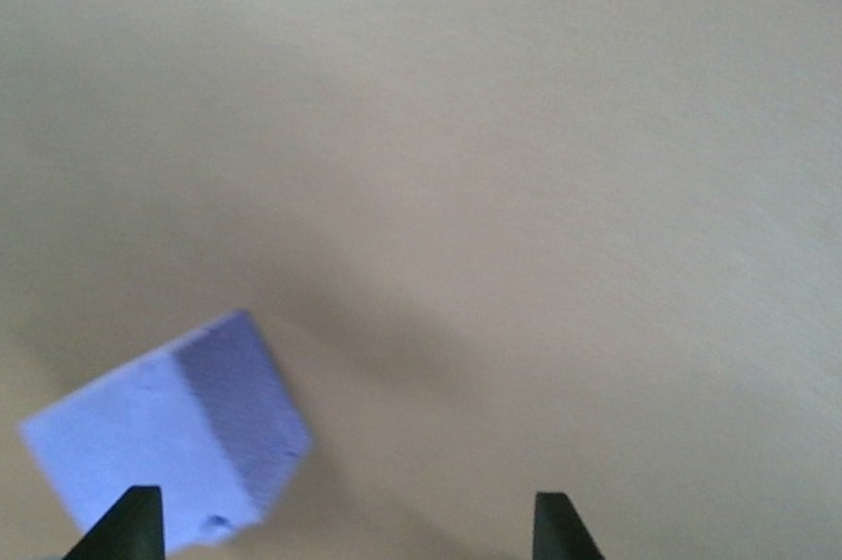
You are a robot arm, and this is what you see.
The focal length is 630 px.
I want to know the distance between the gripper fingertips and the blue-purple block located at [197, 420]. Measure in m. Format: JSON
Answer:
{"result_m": 0.059}
